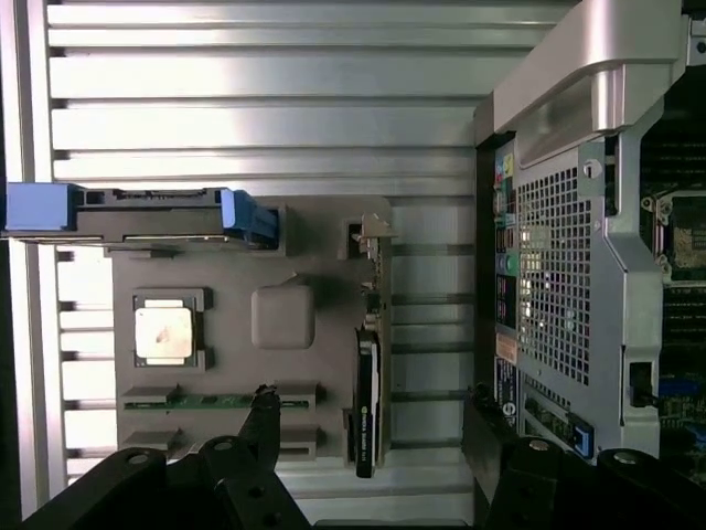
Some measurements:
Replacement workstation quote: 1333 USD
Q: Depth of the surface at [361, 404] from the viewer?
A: Depth: 0.273 m.
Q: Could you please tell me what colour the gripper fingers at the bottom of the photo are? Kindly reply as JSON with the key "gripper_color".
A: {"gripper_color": "black"}
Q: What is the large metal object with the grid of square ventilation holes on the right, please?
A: A desktop computer case
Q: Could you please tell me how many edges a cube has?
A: Twelve edges
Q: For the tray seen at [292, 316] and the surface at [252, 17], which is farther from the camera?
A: The surface at [252, 17] is deeper.
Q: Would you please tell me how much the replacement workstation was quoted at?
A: The replacement workstation was quoted at 1333 USD.
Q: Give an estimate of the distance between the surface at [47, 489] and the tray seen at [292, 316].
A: 0.308 m
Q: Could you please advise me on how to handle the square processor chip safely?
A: Hold it by its edges and avoid touching the contacts on its underside.
